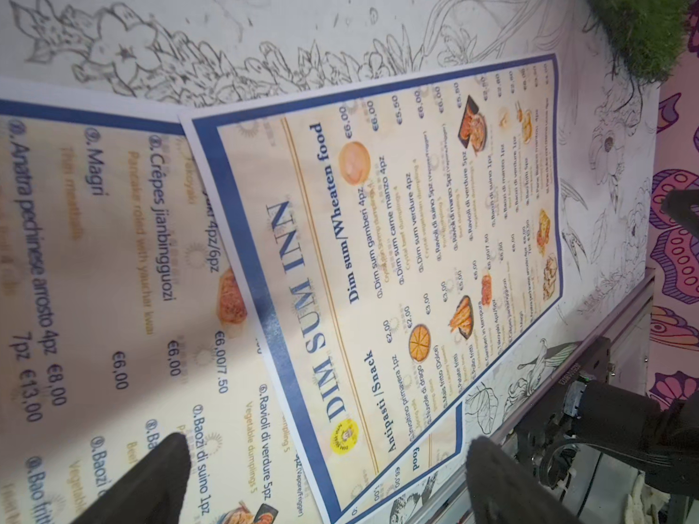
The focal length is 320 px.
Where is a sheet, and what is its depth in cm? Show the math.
Position in the image: (384, 193)
Opposite edges: (369, 87), (424, 433)
Apparent size = √((424 − 369)² + (433 − 87)²) = 350 px
True size ≈ 20.0 cm
Depth = focal length × true size ÷ apparent size = 320 × 20.0 ÷ 350 = 18.3 cm
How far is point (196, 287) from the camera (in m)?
0.124
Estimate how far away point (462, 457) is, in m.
0.248
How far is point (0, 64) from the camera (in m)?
0.089
